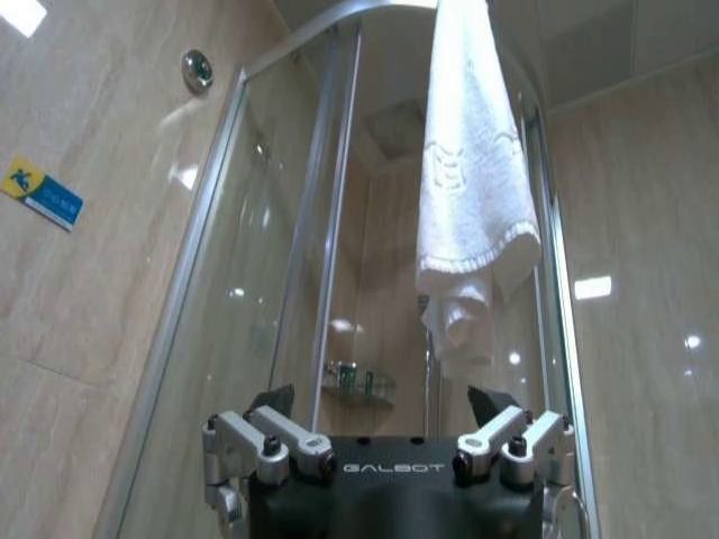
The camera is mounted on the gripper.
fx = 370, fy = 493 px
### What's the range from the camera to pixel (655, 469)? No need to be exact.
0.98 m.

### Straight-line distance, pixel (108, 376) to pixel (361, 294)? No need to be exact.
1.09 m.

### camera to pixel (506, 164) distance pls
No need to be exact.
0.59 m.

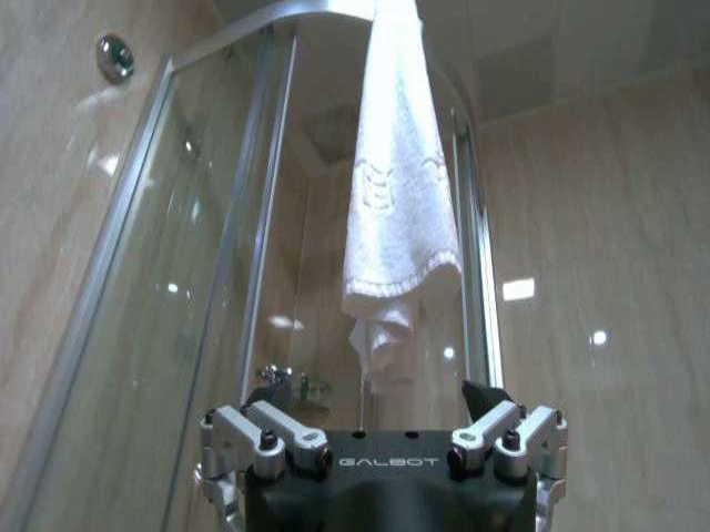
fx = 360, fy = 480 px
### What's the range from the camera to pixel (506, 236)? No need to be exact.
1.39 m.

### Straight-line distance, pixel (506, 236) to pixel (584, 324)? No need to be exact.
0.36 m.

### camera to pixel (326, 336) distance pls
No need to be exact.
1.54 m.

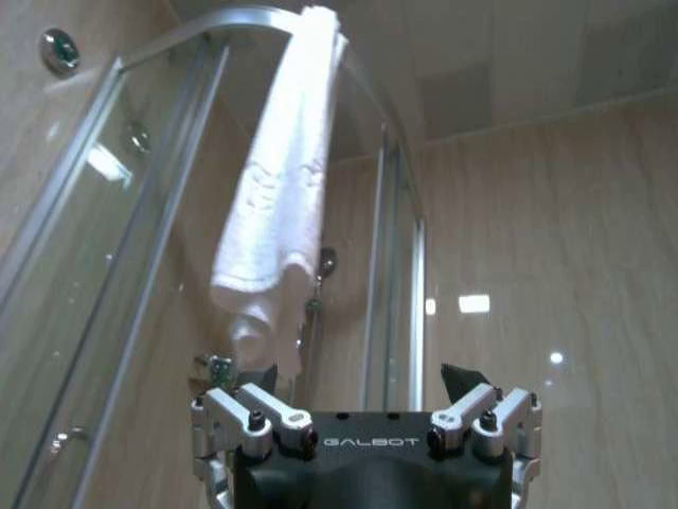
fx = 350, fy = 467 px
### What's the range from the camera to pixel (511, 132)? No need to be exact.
1.46 m.

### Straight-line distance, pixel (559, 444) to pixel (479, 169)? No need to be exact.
0.83 m.

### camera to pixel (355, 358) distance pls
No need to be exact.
1.34 m.

